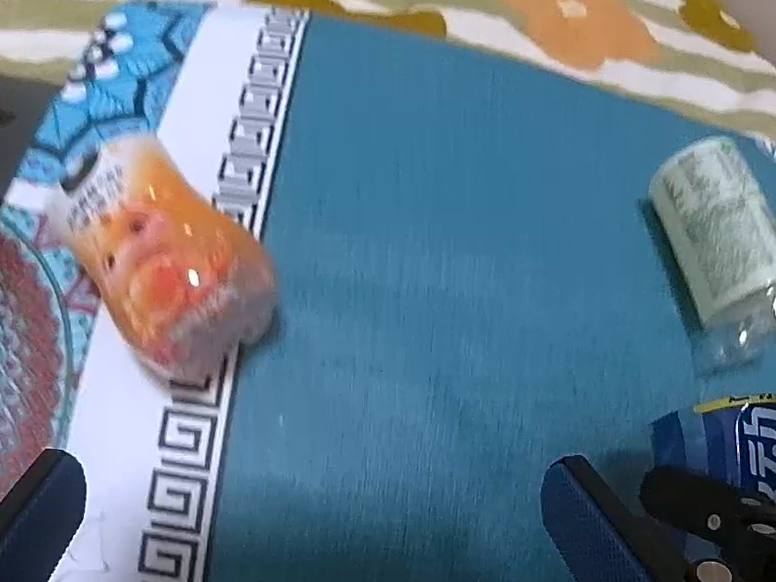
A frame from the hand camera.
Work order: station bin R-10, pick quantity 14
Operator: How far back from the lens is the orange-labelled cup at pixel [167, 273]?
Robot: ~167 mm
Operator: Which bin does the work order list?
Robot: The work order lists bin R-10.
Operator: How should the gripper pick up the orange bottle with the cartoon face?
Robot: Grip gently across its narrower middle.
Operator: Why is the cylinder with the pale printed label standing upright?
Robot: It isn't upright; it's lying on its side.
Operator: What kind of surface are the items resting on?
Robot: They're on a teal cloth or mat with a white border and a black Greek key pattern.
